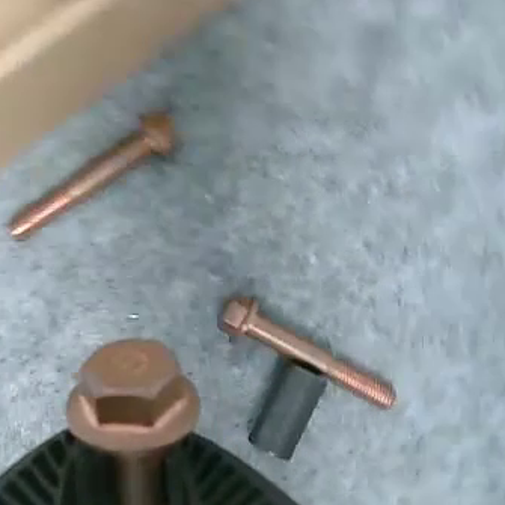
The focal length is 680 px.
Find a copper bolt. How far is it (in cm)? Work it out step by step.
Location: (240, 315)
Opposite edges: (225, 309), (393, 391)
Span in the image = sqrt((393 - 225)^2 + (391 - 309)^2) = 187 px
Real span: about 7.4 cm
Depth = focal length * real span / span in the image = 680 * 7.4 / 187 = 26.9 cm
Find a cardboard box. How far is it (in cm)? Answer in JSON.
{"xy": [32, 52], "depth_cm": 20.2}
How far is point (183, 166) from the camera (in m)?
0.270
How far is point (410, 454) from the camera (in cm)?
27.1
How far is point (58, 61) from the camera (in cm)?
21.5
